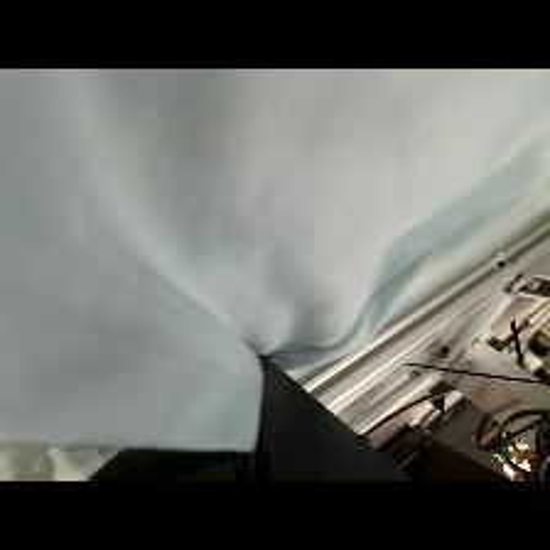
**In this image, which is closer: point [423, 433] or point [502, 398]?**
point [502, 398]

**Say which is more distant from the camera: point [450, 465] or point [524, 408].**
point [450, 465]

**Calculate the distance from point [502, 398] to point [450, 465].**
about 14.6 cm

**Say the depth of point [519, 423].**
about 35.2 cm

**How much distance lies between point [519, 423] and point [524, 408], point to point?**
about 0.9 cm

